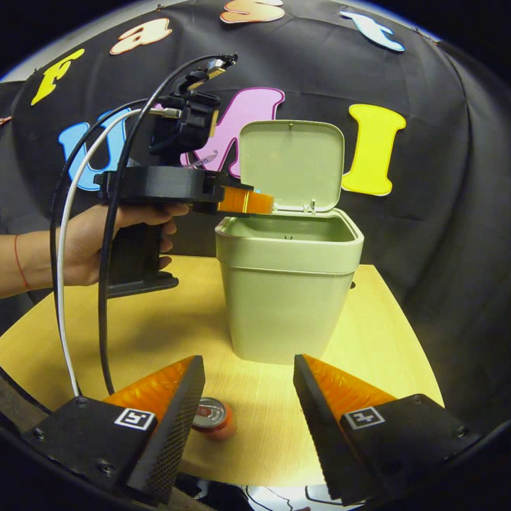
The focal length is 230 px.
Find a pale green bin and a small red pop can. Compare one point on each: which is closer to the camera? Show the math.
Pale green bin: pixel (287, 250), depth ≈ 25.8 cm
Small red pop can: pixel (214, 421), depth ≈ 18.3 cm
Comparison: 18.3 < 25.8
Answer: small red pop can
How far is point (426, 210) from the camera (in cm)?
53.5
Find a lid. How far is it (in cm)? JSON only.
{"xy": [290, 150], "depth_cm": 36.0}
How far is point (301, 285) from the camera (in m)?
0.277
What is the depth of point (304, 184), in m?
0.396
